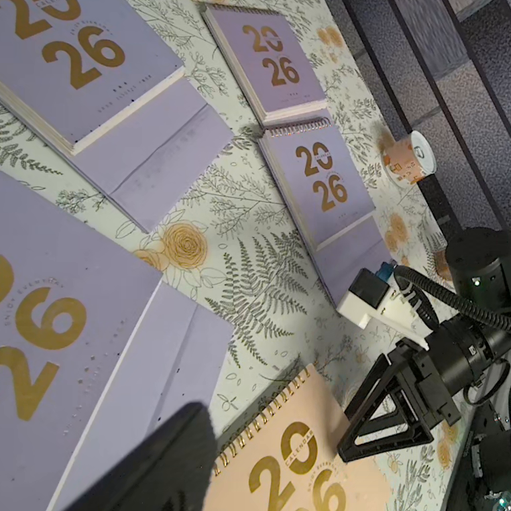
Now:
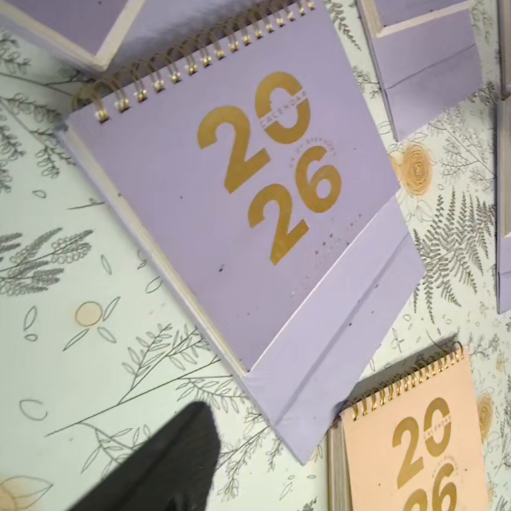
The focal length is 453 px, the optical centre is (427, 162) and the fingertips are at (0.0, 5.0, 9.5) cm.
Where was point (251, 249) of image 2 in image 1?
out of view
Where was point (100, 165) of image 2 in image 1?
out of view
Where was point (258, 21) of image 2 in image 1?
out of view
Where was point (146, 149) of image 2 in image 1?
out of view
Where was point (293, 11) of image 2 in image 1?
out of view
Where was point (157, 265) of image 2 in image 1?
out of view
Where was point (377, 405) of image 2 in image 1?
[220, 468]
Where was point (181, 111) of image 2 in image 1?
out of view
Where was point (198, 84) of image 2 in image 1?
out of view
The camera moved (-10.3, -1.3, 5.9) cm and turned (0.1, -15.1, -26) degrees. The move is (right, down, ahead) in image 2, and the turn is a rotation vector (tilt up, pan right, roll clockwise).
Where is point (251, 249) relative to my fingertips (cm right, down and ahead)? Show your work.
In image 1: out of view, so can't triangulate
Estimated depth ≈ 23.3 cm
Right of the camera ≈ -9.1 cm
Down from the camera ≈ 4.2 cm
Offset = (right, down, depth) − fingertips = (-9.1, 4.2, 23.3) − (0.0, 5.0, 9.5) = (-9.1, -0.8, 13.8) cm
Between the fingers? no
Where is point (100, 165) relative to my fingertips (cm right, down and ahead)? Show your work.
In image 1: out of view, so can't triangulate
Estimated depth ≈ 17.7 cm
Right of the camera = (x − centre x) × depth / focal length = (100 − 427) × 17.7 / 453 = -12.8 cm
Down from the camera = (y − centre y) × depth / focal length = (165 − 162) × 17.7 / 453 = 0.1 cm
Offset = (right, down, depth) − fingertips = (-12.8, 0.1, 17.7) − (0.0, 5.0, 9.5) = (-12.8, -4.9, 8.2) cm
Between the fingers? no
